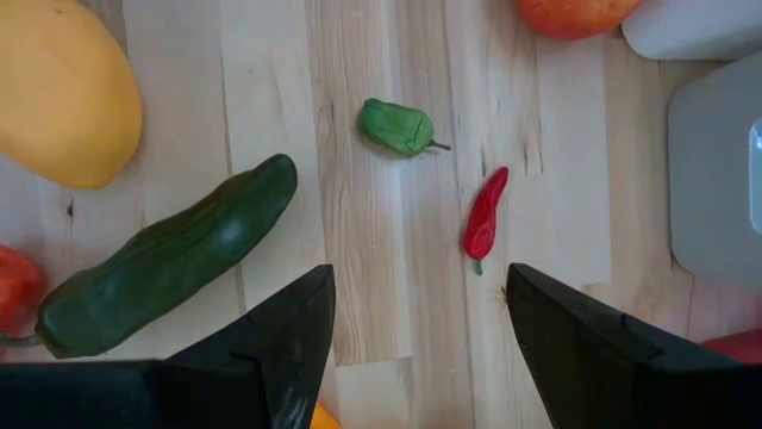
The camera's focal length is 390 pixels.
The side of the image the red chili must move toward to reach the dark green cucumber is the left.
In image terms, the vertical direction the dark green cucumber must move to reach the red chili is up.
